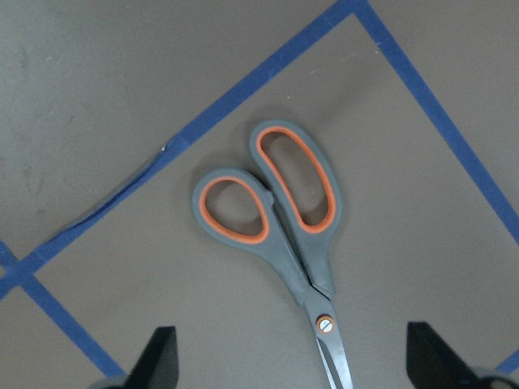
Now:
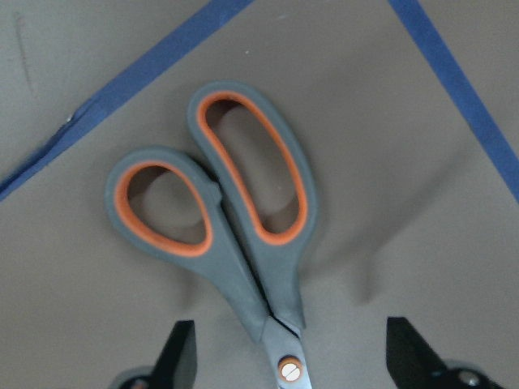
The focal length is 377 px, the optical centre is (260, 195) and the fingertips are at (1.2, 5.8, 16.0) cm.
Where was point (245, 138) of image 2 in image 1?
[288, 158]
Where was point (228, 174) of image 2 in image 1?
[279, 185]
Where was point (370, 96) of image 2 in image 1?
[377, 126]
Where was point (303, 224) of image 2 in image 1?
[332, 218]
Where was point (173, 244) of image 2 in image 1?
[240, 235]
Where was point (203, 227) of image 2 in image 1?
[260, 222]
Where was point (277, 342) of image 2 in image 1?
[315, 304]
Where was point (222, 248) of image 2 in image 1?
[275, 237]
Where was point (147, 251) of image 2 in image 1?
[222, 241]
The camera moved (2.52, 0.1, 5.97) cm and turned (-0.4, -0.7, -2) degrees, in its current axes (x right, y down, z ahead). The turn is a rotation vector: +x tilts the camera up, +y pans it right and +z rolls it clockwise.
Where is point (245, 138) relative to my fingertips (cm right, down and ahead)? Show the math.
Match in image 1: (288, 158)
Lens distortion: small
With the camera's turn undone = (288, 158) rotated by (0.4, 0.7, 2) degrees = (294, 156)
Disparity in x = 294 − 245 = 49 px
Pixels from centre = 294 − 260 = 34 px
Depth = (focal length × move right − pixels from centre × move ahead) ÷ disparity = (377 × 2.52 − 34 × 5.97) ÷ 49 = (950.04 − 202.98) ÷ 49 = 747.06 ÷ 49 = 15.2 cm
Right of the camera = (x − centre x) × depth ÷ focal length = (245 − 260) × 15.2 ÷ 377 = -0.6 cm
Down from the camera = (y − centre y) × depth ÷ focal length = (138 − 195) × 15.2 ÷ 377 = -2.3 cm
Offset = (right, down, depth) − fingertips = (-0.6, -2.3, 15.2) − (1.2, 5.8, 16.0) = (-1.8, -8.1, -0.8) cm
If I closed now, would that point be between the fingertips? no
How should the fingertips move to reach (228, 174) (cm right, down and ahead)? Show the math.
Match in image 1: (279, 185)
Lens distortion: small
With the camera's turn undone = (279, 185) rotated by (0.4, 0.7, 2) degrees = (284, 183)
Disparity in x = 284 − 228 = 56 px
Pixels from centre = 284 − 260 = 24 px
Depth = (focal length × move right − pixels from centre × move ahead) ÷ disparity = (377 × 2.52 − 24 × 5.97) ÷ 56 = (950.04 − 143.28) ÷ 56 = 806.76 ÷ 56 = 14.4 cm
Right of the camera = (x − centre x) × depth ÷ focal length = (228 − 260) × 14.4 ÷ 377 = -1.2 cm
Down from the camera = (y − centre y) × depth ÷ focal length = (174 − 195) × 14.4 ÷ 377 = -0.8 cm
Offset = (right, down, depth) − fingertips = (-1.2, -0.8, 14.4) − (1.2, 5.8, 16.0) = (-2.4, -6.6, -1.6) cm
If I closed now, would that point be between the fingertips? no
